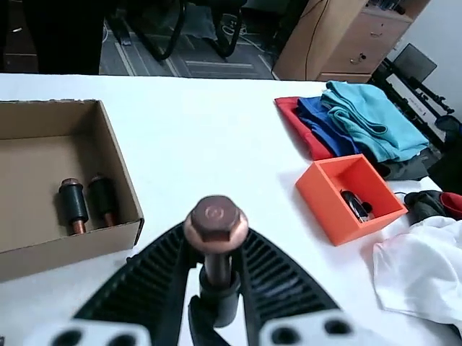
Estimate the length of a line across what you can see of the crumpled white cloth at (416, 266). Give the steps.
Real span ~ 12.2 cm
Edge pixels: (416, 223), (416, 316)
Apparent span = 316 - 223 = 93 px
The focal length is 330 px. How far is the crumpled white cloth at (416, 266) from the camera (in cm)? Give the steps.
Distance from the camera = focal length * real span / apparent span = 330 * 12.2 / 93 = 43.3 cm
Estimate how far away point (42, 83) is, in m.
0.389
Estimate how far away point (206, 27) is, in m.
1.937
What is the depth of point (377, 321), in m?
0.360
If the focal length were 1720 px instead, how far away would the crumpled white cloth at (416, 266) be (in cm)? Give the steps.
Distance from the camera = focal length * real span / apparent span = 1720 * 12.2 / 93 = 225.6 cm
